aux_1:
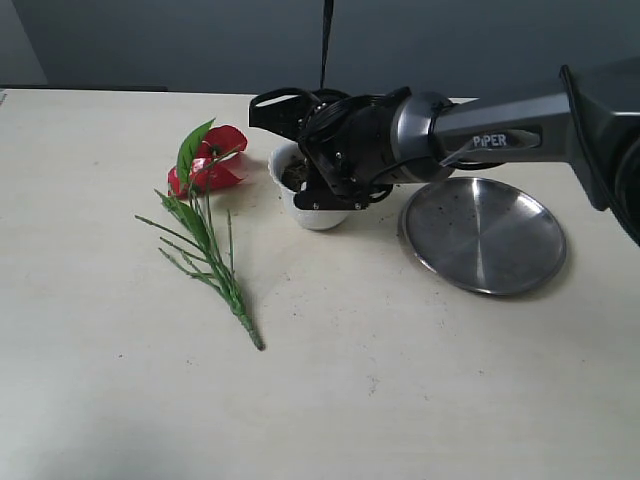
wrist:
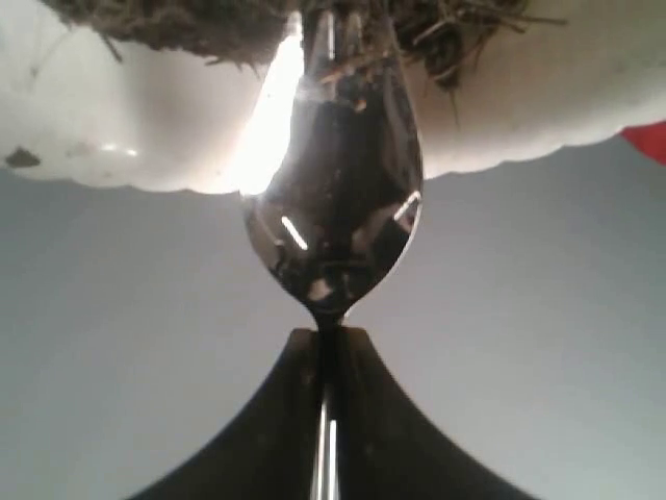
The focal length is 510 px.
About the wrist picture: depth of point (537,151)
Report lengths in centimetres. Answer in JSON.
{"value_cm": 11.5}

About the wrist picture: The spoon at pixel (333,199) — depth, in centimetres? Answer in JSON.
{"value_cm": 10.6}

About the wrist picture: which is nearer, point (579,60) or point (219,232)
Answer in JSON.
{"value": "point (579,60)"}

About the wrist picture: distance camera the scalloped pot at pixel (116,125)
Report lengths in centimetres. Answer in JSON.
{"value_cm": 10.9}

